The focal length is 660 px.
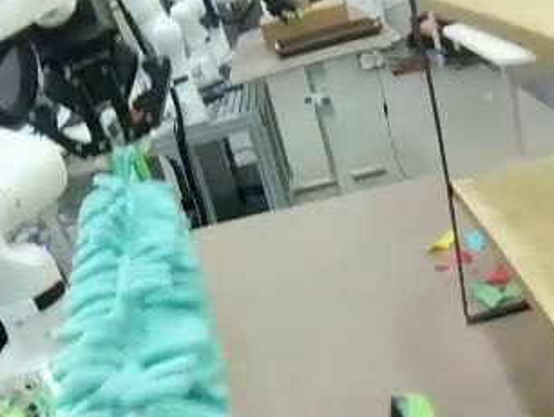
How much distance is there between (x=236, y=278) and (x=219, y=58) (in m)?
2.230

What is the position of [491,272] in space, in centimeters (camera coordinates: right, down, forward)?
(25.2, 7.3, 73.2)

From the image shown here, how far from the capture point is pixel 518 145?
3.108 metres

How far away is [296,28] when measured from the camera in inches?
91.55

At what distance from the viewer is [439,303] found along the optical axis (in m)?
0.711

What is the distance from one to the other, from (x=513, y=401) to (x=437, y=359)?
0.100m

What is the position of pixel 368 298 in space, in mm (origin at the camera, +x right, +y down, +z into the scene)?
(108, 104, 756)

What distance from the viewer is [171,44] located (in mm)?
2071

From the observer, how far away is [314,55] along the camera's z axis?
7.125ft

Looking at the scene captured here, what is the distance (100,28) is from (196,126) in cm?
175.8

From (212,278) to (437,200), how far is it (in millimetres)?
348

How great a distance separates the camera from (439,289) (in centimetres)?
73.5

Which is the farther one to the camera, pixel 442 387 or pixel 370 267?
pixel 370 267

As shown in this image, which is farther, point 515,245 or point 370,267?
point 370,267

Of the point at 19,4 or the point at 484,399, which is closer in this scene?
the point at 19,4

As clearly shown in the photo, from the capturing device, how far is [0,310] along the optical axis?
0.847m

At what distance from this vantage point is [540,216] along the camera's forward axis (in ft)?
1.621

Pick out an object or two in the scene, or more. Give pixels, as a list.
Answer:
- duster (136,379)
